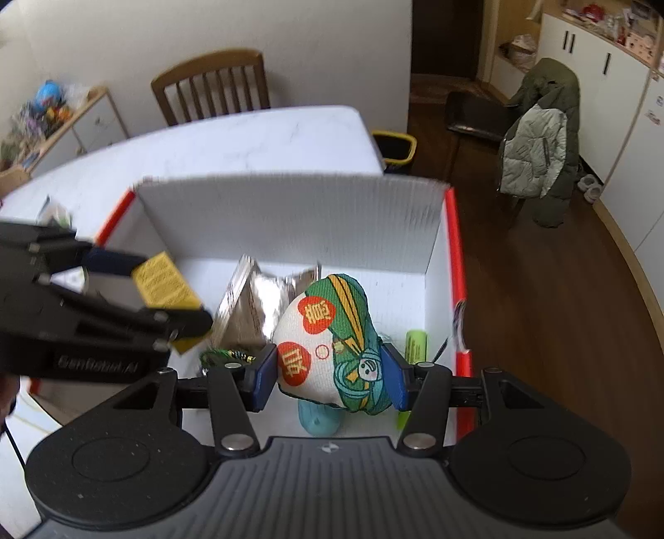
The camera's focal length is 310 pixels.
Prompt: What's the z-distance of the spot at pixel <496, 295> from the camera? Use cm. No need to be exact.
Response: about 110 cm

Prompt: Depth reading at the spot at pixel <84, 322>? Use cm. No need to be exact.
Response: about 9 cm

Prompt: Kindly provide the distance between the spot at pixel <496, 295> and the spot at pixel <299, 264>. Use cm. No need to be exact.
Response: about 105 cm

Prompt: How far is the spot at pixel <488, 93> away from the spot at pixel <84, 322>? Use cm. No need to be exact.
Response: about 302 cm

